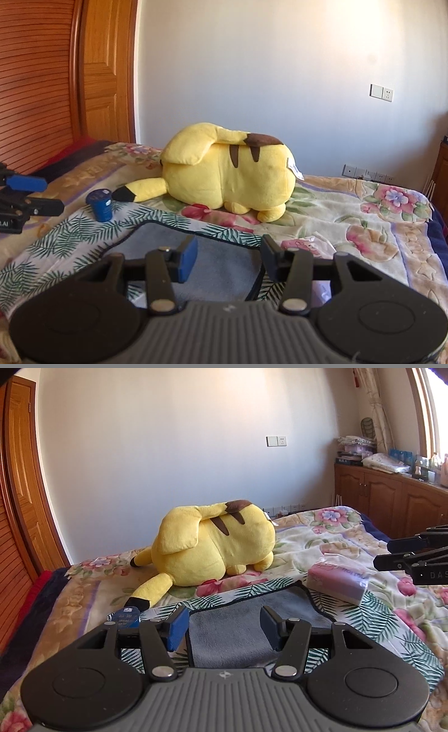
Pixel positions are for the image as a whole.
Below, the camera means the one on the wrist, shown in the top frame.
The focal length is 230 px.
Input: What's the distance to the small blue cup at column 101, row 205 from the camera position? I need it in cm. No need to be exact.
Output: Roughly 48 centimeters from the viewpoint.
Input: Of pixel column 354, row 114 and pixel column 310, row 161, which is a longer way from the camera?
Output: Pixel column 310, row 161, it's more distant.
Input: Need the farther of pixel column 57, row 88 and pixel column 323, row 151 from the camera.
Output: Pixel column 323, row 151 is further.
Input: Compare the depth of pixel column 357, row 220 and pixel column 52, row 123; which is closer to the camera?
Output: Pixel column 357, row 220 sits closer.
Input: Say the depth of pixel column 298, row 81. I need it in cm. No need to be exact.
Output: 132 centimeters.
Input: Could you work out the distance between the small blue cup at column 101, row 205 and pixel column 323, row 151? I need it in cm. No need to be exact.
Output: About 141 centimeters apart.
